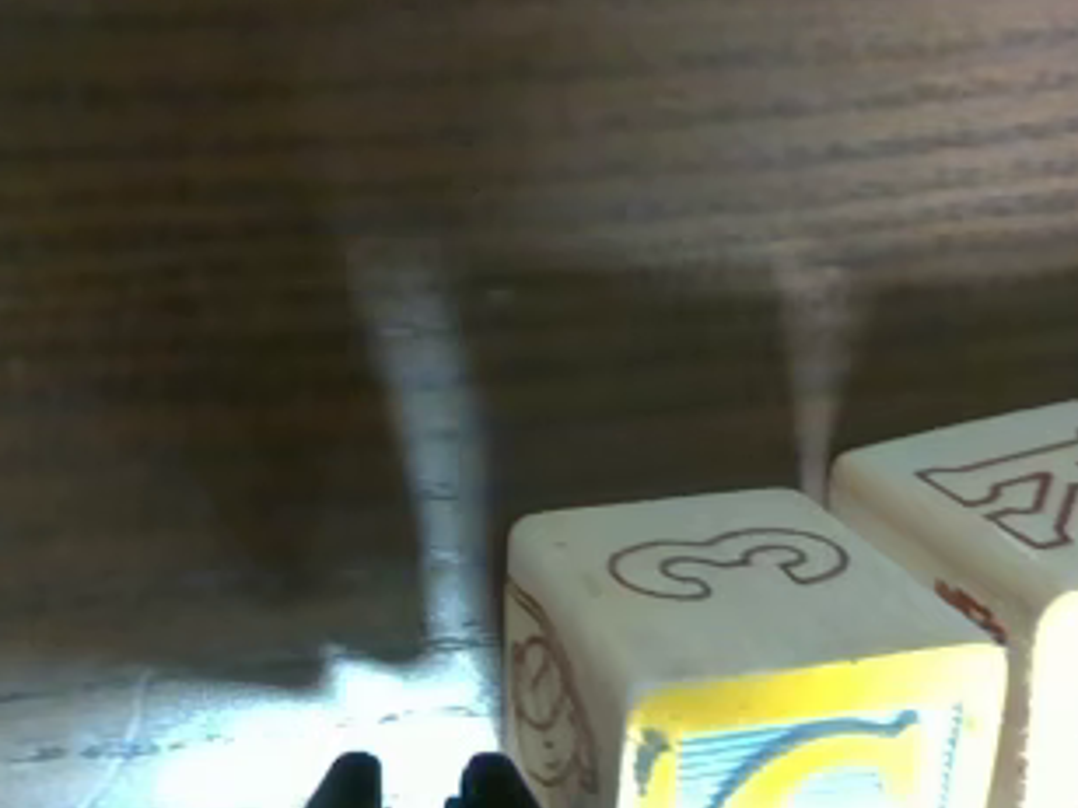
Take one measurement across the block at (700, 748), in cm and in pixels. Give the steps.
Actual size ≈ 4.0 cm
Edges: (509, 748), (992, 748)
Size in the image = 992 - 509 = 483 px
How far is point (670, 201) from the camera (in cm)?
9.9
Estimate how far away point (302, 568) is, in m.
0.103
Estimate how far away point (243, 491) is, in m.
0.100
